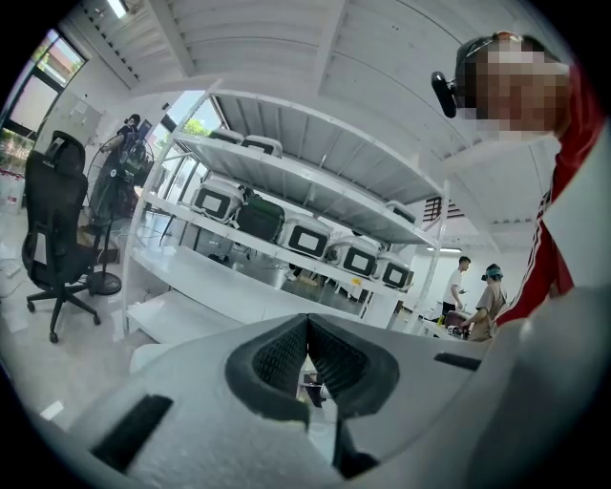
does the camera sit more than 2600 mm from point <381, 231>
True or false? false
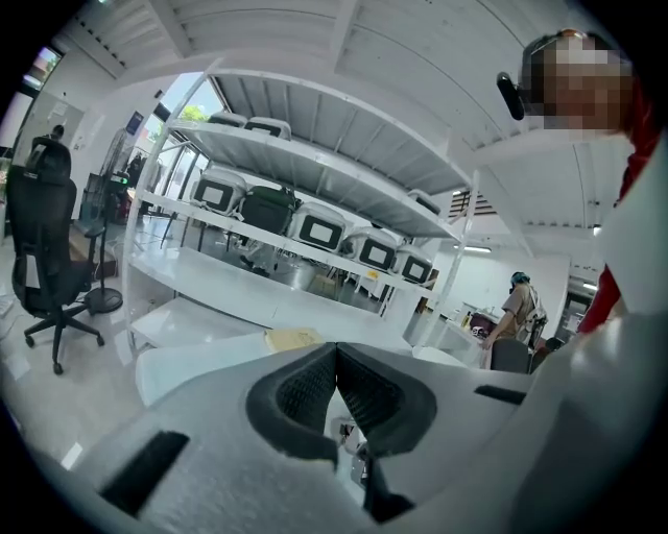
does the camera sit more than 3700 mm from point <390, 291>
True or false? false
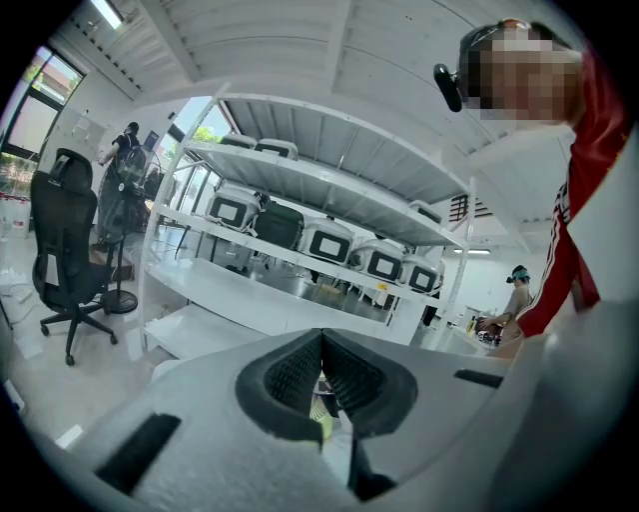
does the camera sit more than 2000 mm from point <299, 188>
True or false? false
